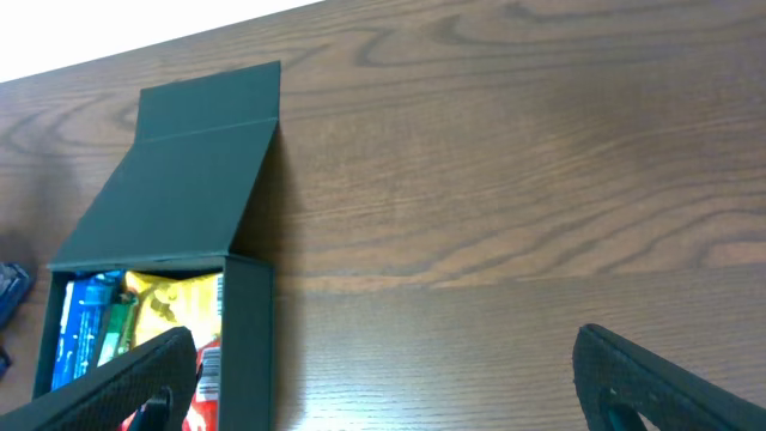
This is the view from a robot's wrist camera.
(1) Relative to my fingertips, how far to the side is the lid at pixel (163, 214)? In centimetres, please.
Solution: Left: 21.2 centimetres
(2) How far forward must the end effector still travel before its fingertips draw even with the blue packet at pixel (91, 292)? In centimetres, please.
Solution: Around 22.6 centimetres
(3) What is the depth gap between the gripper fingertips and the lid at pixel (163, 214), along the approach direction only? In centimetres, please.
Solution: Around 26.8 centimetres
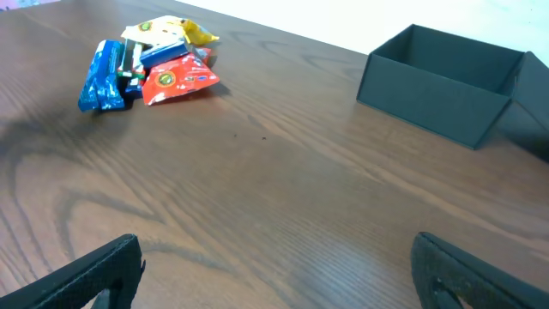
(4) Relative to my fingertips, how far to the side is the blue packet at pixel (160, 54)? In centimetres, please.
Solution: Left: 17.8 centimetres
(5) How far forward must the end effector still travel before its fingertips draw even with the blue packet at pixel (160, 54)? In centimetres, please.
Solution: Around 38.9 centimetres
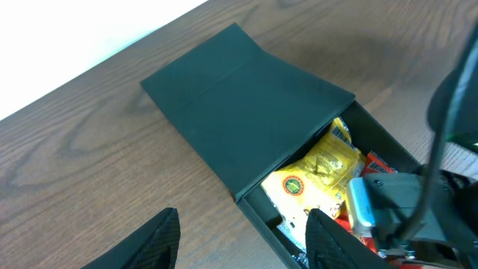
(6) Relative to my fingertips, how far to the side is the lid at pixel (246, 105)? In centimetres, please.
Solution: Right: 0.8 centimetres
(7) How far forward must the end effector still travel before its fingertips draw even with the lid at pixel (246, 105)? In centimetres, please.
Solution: Around 25.8 centimetres
